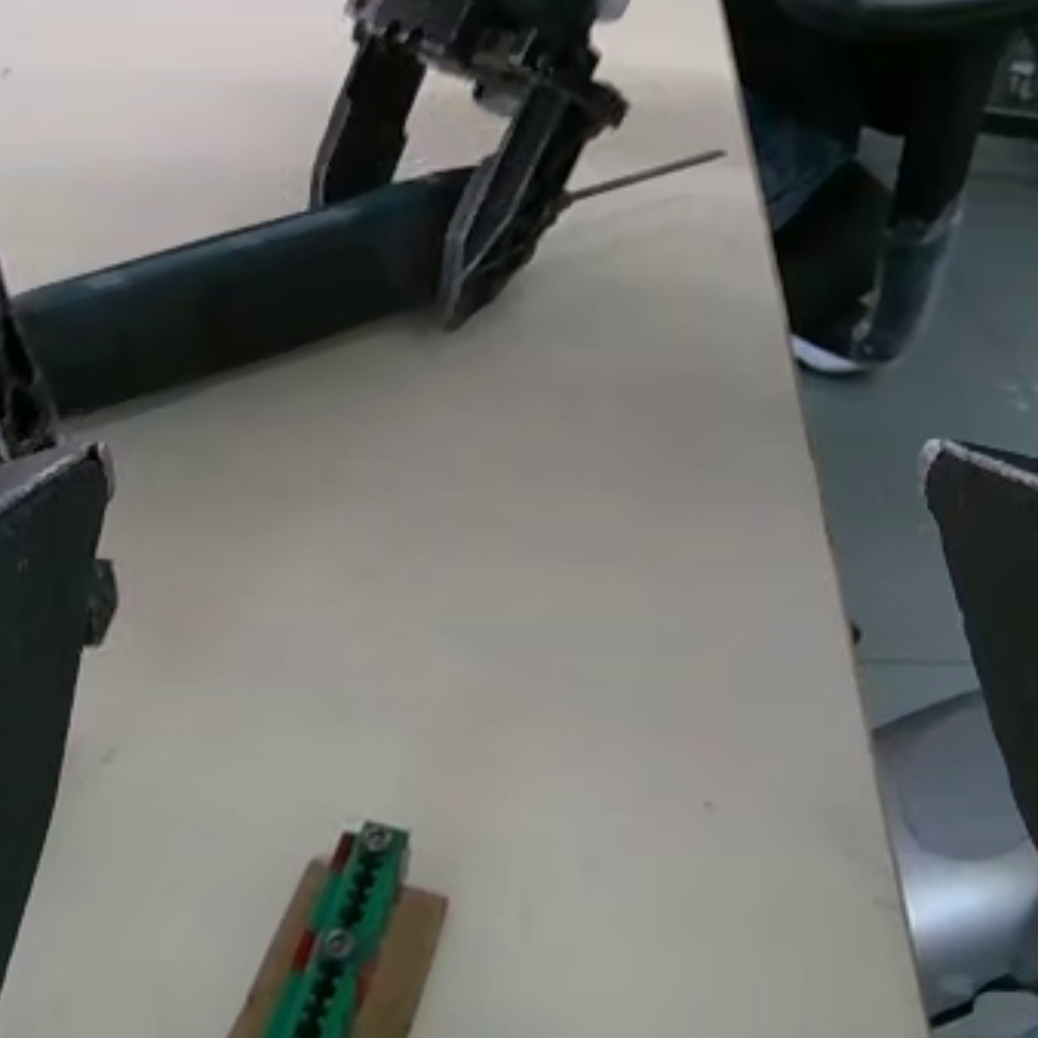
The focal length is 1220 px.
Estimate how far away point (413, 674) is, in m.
0.27
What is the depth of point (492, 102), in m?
0.37
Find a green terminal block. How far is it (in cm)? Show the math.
Position in the image: (342, 941)
Edge pixels: (296, 957), (366, 980)
Apparent span = √((366 − 296)² + (980 − 957)²) = 74 px
Real span ≈ 1.3 cm
Depth = focal length × real span ÷ apparent span = 1220 × 1.3 ÷ 74 = 21.4 cm
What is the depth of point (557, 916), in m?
0.22
